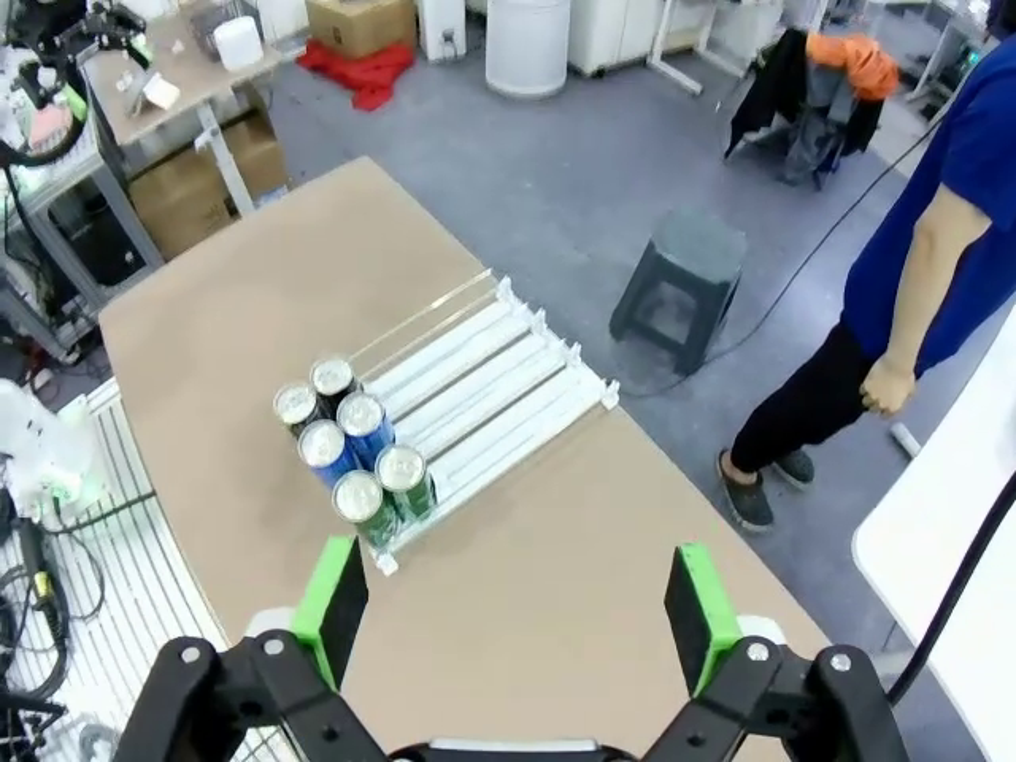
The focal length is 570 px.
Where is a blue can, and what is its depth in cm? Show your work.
Position in the image: (365, 421)
Edge pixels: (350, 438), (386, 419)
Span in the image = √((386 − 350)² + (438 − 419)²) = 41 px
Actual span ≈ 4.4 cm
Distance from the camera = focal length × actual span ÷ span in the image = 570 × 4.4 ÷ 41 = 61.2 cm
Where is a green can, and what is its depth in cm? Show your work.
Position in the image: (361, 504)
Edge pixels: (352, 523), (383, 491)
Span in the image = √((383 − 352)² + (523 − 491)²) = 45 px
Actual span ≈ 4.5 cm
Distance from the camera = focal length × actual span ÷ span in the image = 570 × 4.5 ÷ 45 = 57.0 cm
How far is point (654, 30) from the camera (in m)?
2.41
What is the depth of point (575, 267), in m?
2.01
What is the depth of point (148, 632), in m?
0.72
